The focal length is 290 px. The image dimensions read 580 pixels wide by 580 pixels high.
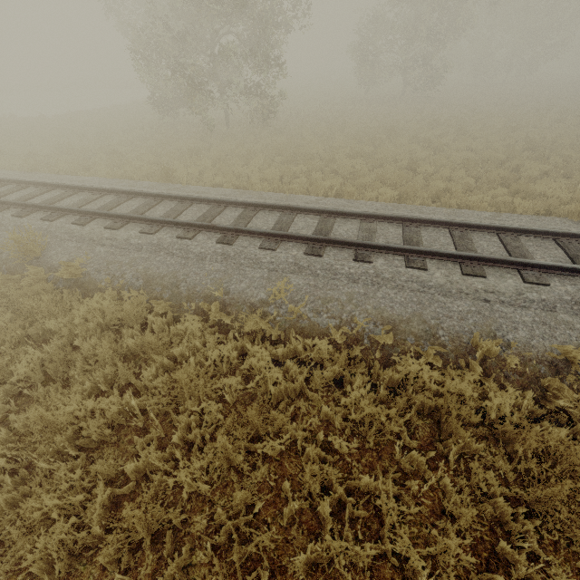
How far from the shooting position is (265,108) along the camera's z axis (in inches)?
707

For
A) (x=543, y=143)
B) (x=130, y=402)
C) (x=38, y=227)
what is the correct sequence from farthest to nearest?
1. (x=543, y=143)
2. (x=38, y=227)
3. (x=130, y=402)

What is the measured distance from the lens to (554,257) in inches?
244

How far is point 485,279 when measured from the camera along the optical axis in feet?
18.6

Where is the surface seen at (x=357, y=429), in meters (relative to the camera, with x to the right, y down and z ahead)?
(0.97, 2.00, 4.17)

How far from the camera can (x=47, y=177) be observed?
11.6 m

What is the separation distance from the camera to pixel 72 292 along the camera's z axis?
594 centimetres

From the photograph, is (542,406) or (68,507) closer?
(68,507)

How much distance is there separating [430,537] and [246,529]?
193cm

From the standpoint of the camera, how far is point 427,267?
5922 millimetres

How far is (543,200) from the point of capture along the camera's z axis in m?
9.52

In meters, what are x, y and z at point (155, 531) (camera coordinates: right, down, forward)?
(-1.54, 2.77, 3.32)

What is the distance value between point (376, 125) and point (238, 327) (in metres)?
18.9

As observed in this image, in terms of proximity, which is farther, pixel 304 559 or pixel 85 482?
pixel 85 482

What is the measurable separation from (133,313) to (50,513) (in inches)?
124

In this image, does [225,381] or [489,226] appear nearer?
[225,381]

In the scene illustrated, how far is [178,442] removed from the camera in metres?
3.88

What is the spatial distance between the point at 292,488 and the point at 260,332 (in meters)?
2.50

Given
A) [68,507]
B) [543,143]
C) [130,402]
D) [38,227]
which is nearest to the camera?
[68,507]

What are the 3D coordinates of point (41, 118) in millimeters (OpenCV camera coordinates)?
(-20360, -14055, 23734)

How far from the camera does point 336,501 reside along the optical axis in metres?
3.44
